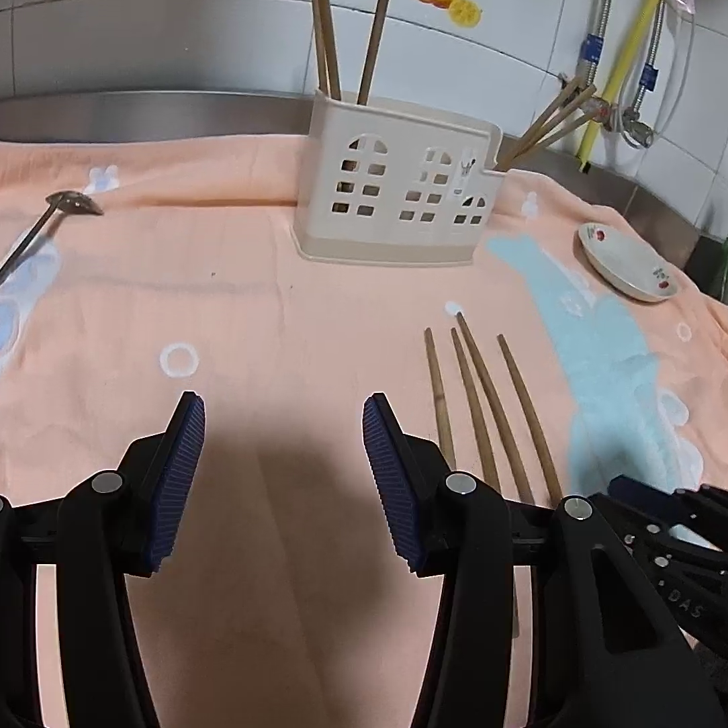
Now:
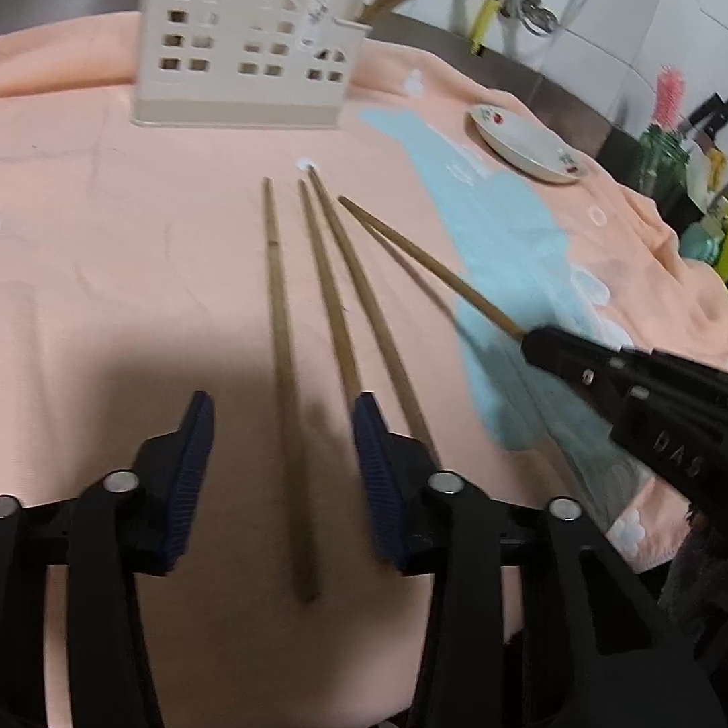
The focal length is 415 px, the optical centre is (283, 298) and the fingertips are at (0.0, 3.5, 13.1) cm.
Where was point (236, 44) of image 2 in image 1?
[399, 194]
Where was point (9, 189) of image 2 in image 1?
[201, 322]
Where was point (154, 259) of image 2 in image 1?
[349, 409]
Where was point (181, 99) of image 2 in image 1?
[347, 239]
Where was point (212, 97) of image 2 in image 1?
[374, 239]
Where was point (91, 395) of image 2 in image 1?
[302, 523]
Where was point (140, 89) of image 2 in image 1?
[308, 224]
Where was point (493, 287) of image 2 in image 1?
[596, 424]
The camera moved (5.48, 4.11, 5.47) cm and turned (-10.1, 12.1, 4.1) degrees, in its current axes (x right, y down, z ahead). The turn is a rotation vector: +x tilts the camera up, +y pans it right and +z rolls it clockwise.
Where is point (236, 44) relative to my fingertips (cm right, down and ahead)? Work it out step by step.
In image 1: (399, 194)
Lens distortion: too large to triangulate
Depth by eye ≈ 26.9 cm
Right of the camera ≈ -3.6 cm
Down from the camera ≈ -19.1 cm
Offset = (right, down, depth) - fingertips = (-3.6, -19.1, 26.9) - (0.0, 3.5, 13.1) = (-3.6, -22.6, 13.8) cm
Between the fingers? no
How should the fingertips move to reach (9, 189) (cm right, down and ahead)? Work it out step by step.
In image 1: (201, 322)
Lens distortion: too large to triangulate
Depth by eye ≈ 20.9 cm
Right of the camera ≈ -16.9 cm
Down from the camera ≈ -6.7 cm
Offset = (right, down, depth) - fingertips = (-16.9, -6.7, 20.9) - (0.0, 3.5, 13.1) = (-16.9, -10.2, 7.8) cm
Between the fingers? no
